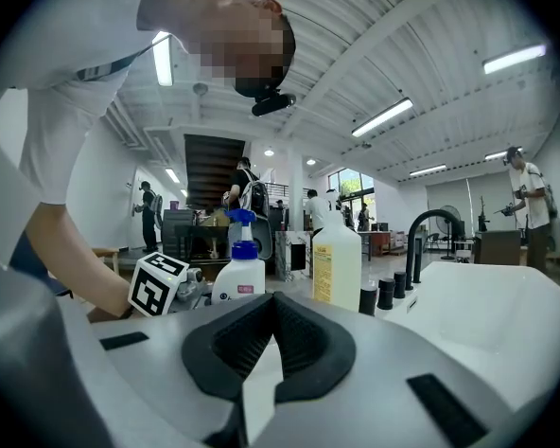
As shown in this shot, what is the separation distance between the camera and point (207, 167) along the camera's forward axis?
2998mm

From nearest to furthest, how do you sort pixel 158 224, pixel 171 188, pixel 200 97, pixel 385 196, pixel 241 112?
pixel 200 97, pixel 241 112, pixel 158 224, pixel 171 188, pixel 385 196

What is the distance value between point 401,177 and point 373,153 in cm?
243.0

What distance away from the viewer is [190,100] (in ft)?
5.24

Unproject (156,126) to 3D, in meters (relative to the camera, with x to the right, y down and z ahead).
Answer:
(-2.112, -1.682, 1.659)

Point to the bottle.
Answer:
[239,273]

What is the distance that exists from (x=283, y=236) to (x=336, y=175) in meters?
5.05

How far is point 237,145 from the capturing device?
2.77 m

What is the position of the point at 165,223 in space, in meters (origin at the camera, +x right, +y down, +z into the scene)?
(-1.837, -0.010, 1.894)

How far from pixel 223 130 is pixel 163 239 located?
2118mm

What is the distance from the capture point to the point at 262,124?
2.41m

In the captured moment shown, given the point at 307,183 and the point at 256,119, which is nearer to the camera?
the point at 256,119

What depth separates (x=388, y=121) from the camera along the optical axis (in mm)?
1986

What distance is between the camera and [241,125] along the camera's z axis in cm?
227.8

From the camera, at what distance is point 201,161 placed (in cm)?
280.7

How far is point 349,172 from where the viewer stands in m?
5.55

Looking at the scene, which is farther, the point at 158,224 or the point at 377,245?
the point at 377,245

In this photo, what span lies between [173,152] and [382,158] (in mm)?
5606

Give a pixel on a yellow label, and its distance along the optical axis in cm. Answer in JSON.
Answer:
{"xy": [323, 274], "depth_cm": 26.2}

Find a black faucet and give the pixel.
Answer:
(417, 229)
